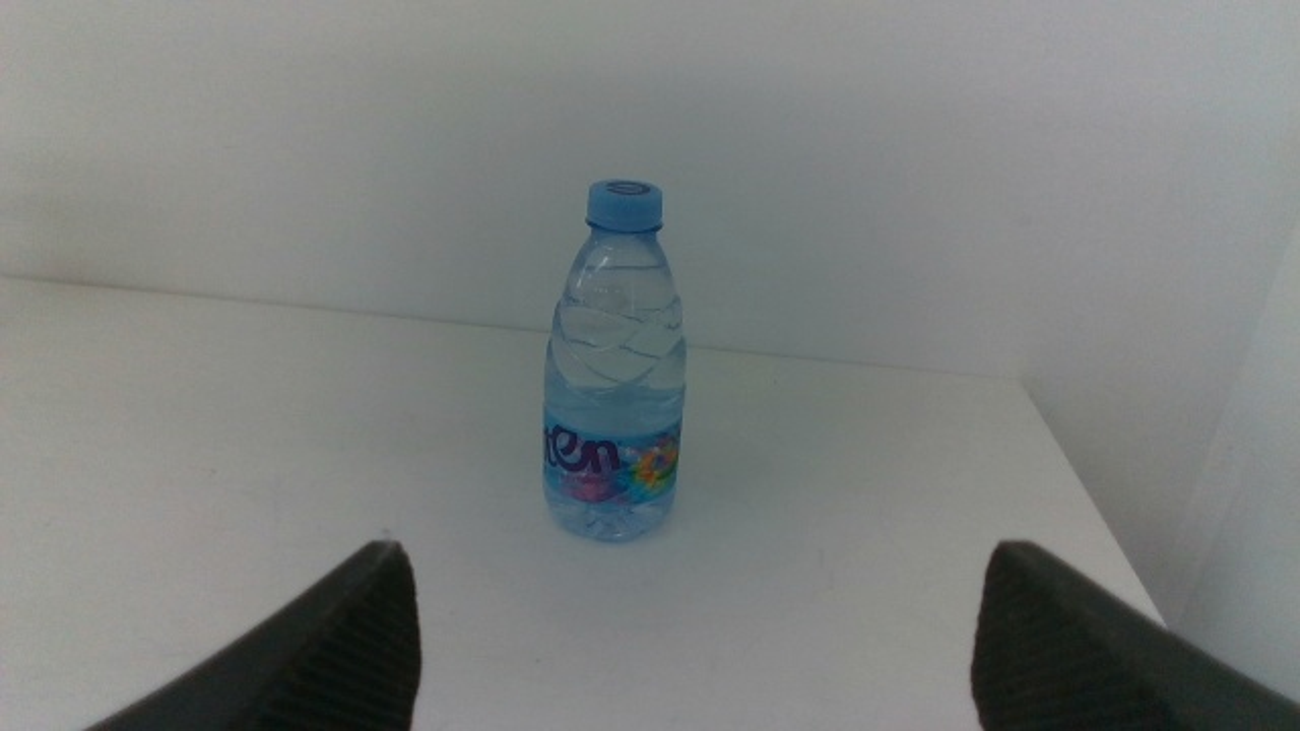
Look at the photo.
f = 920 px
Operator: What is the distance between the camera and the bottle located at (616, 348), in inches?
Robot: about 15.6in
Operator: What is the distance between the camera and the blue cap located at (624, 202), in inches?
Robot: about 14.9in
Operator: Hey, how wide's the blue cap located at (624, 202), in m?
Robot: about 0.030m
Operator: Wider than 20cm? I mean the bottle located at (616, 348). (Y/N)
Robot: N
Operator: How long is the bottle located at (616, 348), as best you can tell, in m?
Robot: about 0.167m
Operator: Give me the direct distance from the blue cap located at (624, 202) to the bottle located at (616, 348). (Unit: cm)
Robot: about 6.3cm
